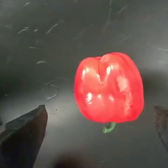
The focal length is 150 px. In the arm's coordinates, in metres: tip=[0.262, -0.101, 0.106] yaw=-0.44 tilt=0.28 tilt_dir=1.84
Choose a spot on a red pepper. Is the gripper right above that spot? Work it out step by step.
Red pepper: pixel (109, 87)
Where the gripper would land: (105, 98)
Error right in the picture ≈ 0.003 m
Error up in the picture ≈ 0.010 m
Picture right, in the arm's axes = (cos(yaw), sin(yaw)) = (cos(-0.44), sin(-0.44)) = (0.905, -0.426)
Picture up, in the arm's axes = (-sin(yaw), cos(yaw)) = (0.426, 0.905)
Move = error right × picture right + error up × picture up = 0.003 × (0.905, -0.426) + 0.010 × (0.426, 0.905) = (0.007, 0.008) m
Target = tip + move = (0.262, -0.101) + (0.007, 0.008) = (0.269, -0.093) m
Distance to move = √(0.007² + 0.008²) = 0.011 m
Lined up (within 0.02 m)? 0.011 < 0.02, so yes
